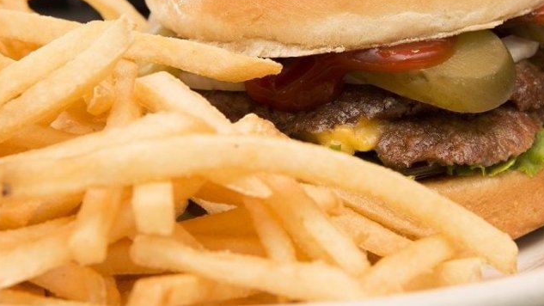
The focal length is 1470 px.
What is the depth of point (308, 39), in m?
0.353
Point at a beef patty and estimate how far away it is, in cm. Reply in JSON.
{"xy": [430, 121], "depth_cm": 36.7}
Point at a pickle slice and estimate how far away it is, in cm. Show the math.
Location: (455, 76)
Edge pixels: (354, 80), (514, 70)
Size in pixels = sqrt((514 - 354)^2 + (80 - 70)^2) = 160 px
True size: about 3.9 cm
Distance = focal length * true size / size in pixels = 1470 * 3.9 / 160 = 35.8 cm
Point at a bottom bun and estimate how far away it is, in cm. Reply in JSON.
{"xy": [522, 192], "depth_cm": 36.6}
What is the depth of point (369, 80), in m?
0.364
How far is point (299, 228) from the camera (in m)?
0.294
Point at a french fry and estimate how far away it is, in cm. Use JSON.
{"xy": [251, 161], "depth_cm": 28.7}
